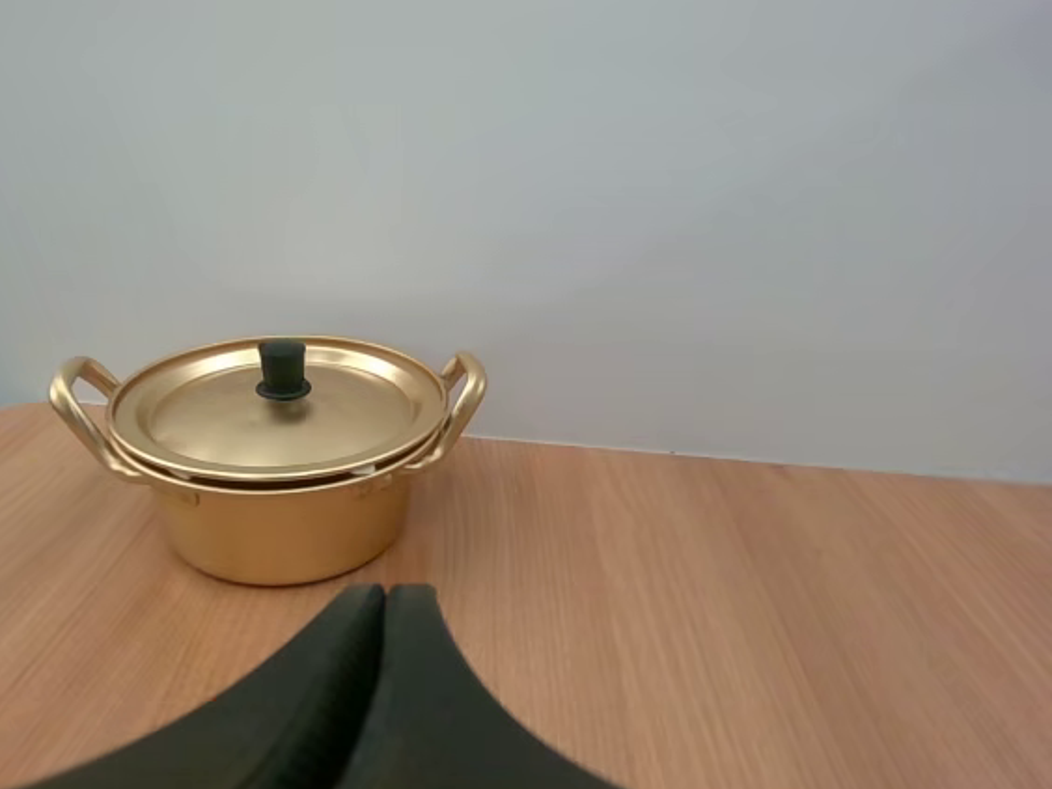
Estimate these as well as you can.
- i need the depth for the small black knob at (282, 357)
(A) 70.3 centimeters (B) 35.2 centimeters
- (B)
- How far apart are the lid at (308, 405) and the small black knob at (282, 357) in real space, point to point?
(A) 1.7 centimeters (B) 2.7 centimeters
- (B)
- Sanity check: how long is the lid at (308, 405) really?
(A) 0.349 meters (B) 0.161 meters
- (B)
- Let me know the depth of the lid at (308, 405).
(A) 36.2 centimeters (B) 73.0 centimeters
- (A)
